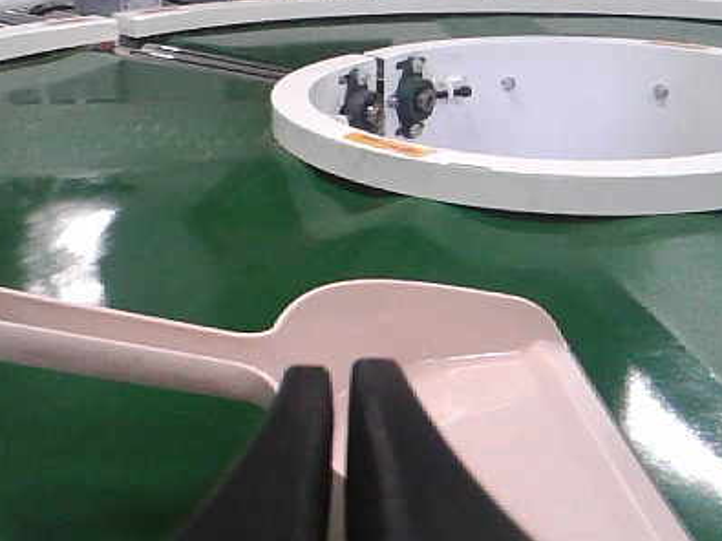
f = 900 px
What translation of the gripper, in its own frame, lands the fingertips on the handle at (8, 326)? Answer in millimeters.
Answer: 119mm left, 97mm down and 196mm forward
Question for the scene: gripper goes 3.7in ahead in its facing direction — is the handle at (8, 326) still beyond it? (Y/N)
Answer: Y
